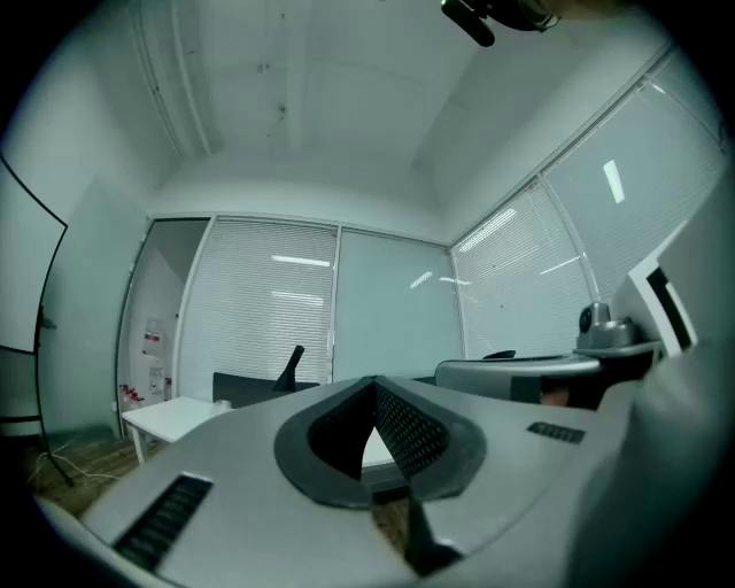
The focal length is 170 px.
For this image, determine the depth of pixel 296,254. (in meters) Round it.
I'd say 1.39 m.

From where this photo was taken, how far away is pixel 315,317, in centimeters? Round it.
Maybe 130 cm.

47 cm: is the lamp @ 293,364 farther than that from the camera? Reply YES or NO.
YES

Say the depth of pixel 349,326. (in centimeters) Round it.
I'd say 134 cm.

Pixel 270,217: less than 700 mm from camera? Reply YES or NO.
NO

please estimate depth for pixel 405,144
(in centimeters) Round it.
Around 182 cm.

